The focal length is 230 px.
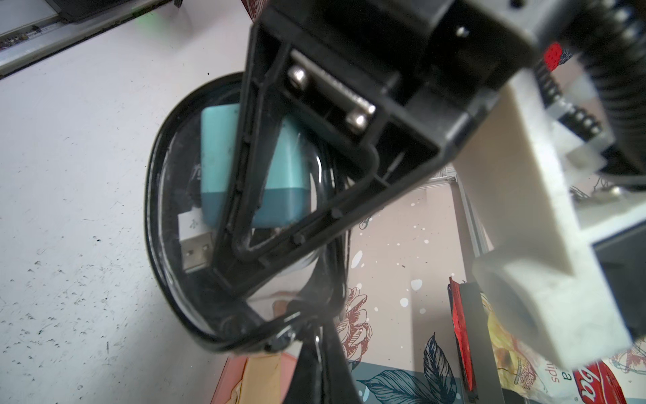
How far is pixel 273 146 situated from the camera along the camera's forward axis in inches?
2.97

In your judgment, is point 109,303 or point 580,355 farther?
point 109,303

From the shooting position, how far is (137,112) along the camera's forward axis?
294 millimetres

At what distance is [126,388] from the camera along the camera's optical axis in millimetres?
248

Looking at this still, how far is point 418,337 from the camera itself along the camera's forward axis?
58.5cm

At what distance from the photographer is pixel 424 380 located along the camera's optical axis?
53.1 cm

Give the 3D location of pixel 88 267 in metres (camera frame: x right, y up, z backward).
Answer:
(-0.241, -0.066, -0.235)

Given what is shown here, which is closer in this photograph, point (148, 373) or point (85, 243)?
point (85, 243)

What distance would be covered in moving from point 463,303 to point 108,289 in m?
0.558

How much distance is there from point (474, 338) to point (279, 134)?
50.4 cm

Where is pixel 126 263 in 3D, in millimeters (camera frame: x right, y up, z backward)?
(-226, -69, -263)

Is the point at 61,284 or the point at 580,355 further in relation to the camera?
the point at 61,284

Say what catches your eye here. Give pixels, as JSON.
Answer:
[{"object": "white cable", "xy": [197, 249]}, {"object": "teal cube charger", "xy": [217, 157]}, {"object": "oval clear case", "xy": [167, 217]}]

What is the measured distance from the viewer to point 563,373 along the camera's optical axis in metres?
0.380

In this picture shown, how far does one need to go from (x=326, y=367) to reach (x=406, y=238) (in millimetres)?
750

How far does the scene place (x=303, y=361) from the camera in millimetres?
71

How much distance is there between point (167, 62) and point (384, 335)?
732 millimetres

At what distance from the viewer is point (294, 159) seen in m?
0.075
